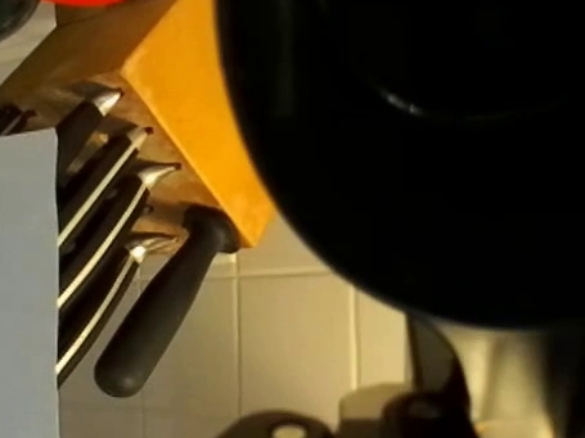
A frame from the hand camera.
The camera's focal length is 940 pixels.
How far away from the viewer does the dark cup at (x=575, y=50) sit in cm? Tell me briefly. -> About 16.3 centimeters from the camera.
Which is nearest the camera out of point (x=376, y=428) and point (x=76, y=100)? Tell me briefly. -> It looks like point (x=376, y=428) is nearer.
What distance separates point (x=428, y=406) from point (x=77, y=129) in cm? Tell me briefly. -> Somewhere around 34.5 centimeters.
